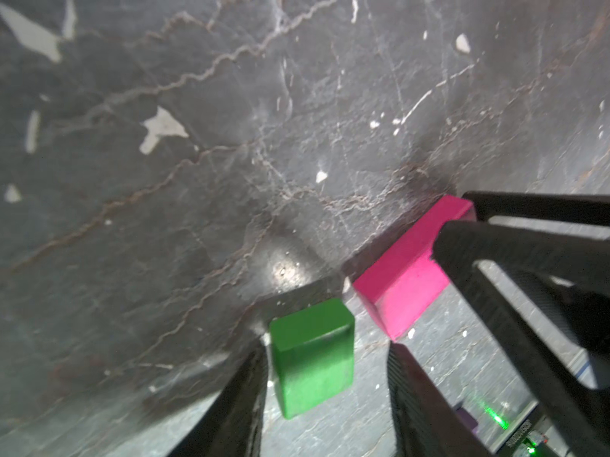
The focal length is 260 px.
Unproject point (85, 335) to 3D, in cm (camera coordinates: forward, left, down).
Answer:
(7.0, 5.4, 2.5)

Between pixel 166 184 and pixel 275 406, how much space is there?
0.09 m

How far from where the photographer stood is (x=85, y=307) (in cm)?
6.8

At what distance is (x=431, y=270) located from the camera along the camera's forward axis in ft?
0.33

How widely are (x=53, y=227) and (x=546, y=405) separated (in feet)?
0.44

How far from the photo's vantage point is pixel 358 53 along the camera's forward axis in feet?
0.24

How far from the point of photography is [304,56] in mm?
69

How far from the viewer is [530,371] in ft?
0.23

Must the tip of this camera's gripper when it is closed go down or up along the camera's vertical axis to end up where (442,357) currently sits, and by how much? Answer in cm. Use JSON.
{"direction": "down", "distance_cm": 2.9}

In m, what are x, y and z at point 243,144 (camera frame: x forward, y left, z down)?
(0.070, 0.016, -0.021)

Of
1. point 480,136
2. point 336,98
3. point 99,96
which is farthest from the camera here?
point 480,136

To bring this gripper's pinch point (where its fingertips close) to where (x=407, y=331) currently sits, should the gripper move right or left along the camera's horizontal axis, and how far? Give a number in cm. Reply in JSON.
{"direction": "right", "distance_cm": 4.6}

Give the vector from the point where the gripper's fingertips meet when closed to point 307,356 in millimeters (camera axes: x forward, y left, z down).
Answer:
(-12, 8, -8)

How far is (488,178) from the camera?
0.12m

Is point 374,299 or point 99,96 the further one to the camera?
point 374,299

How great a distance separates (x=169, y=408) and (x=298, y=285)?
0.05m

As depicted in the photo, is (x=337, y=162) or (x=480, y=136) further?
(x=480, y=136)

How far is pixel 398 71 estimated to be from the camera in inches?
3.23

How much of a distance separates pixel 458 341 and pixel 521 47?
0.15 m

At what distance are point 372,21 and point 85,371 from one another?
0.12 metres

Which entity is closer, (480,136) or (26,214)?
(26,214)

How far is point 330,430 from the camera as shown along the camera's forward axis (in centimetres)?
12.9

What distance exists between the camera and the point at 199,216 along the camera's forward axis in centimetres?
7.2

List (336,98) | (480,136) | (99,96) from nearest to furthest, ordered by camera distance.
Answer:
(99,96) < (336,98) < (480,136)

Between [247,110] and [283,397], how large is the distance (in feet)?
0.28

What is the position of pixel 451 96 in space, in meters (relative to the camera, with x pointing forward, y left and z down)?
(0.095, -0.058, -0.049)

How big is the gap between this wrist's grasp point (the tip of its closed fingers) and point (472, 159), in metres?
0.10
